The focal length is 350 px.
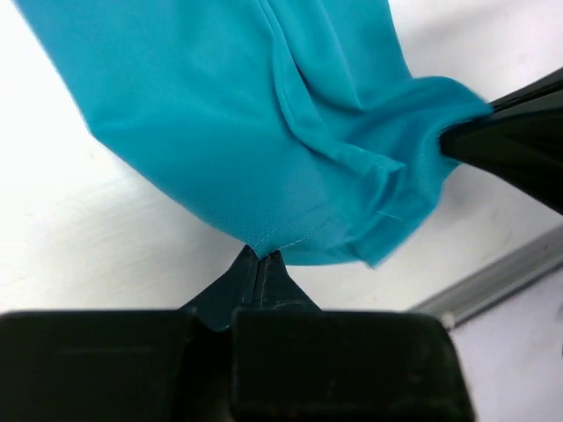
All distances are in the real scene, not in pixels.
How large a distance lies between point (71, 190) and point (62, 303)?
70mm

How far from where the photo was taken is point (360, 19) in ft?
0.676

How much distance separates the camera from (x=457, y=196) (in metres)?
0.268

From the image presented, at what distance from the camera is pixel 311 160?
0.200 metres

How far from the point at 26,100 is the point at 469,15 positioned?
274mm

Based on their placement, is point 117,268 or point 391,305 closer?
point 117,268

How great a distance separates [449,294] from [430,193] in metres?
0.157

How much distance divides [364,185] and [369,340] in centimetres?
15.7

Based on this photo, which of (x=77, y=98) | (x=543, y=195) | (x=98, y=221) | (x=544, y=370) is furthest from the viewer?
(x=544, y=370)

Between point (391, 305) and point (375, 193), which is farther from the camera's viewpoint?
point (391, 305)

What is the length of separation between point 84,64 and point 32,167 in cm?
6.1

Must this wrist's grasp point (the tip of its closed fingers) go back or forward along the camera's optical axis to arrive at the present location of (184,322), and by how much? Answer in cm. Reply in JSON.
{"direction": "back", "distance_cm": 10.9}

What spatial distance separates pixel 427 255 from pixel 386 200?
0.393ft

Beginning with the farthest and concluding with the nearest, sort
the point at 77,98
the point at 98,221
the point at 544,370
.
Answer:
the point at 544,370 → the point at 98,221 → the point at 77,98

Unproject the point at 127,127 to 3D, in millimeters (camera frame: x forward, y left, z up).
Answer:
(185, 79, 46)

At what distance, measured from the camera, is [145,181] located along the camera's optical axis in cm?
20.0

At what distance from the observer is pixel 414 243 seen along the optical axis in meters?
0.268

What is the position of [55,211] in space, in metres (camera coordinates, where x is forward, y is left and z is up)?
(0.190, 0.122, 0.002)

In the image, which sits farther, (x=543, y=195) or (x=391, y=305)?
(x=391, y=305)

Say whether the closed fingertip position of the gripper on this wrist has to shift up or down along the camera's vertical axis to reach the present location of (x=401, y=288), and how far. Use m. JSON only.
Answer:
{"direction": "down", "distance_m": 0.043}

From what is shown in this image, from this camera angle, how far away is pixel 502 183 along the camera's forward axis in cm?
27.8

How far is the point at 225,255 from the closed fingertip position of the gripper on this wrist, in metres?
0.081

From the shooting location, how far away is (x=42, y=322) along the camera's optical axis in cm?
3.4

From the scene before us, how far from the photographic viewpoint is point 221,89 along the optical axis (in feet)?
0.631

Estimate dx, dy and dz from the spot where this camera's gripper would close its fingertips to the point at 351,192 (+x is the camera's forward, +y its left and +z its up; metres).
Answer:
(0.036, -0.046, 0.028)

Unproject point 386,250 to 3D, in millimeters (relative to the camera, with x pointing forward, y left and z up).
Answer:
(187, -61, -19)

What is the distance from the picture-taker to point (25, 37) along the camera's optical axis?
0.545 feet
